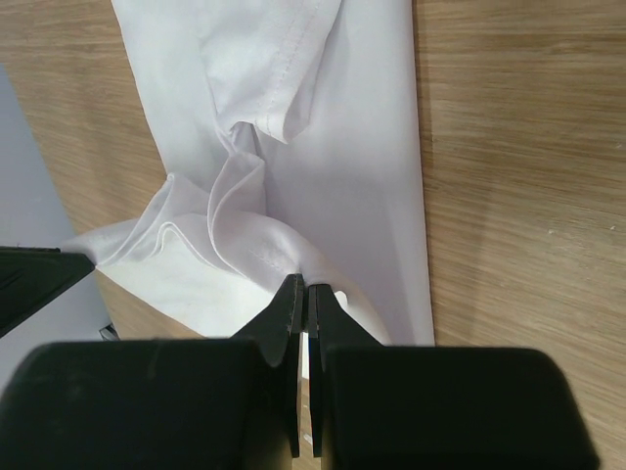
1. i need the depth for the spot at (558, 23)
4.7 inches
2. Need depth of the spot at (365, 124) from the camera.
6.6 inches
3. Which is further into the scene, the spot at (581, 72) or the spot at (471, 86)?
The spot at (471, 86)
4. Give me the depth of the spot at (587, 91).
4.9 inches
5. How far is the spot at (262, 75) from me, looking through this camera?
7.0 inches
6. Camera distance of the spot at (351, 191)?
7.4 inches
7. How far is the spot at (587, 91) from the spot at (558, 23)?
0.9 inches
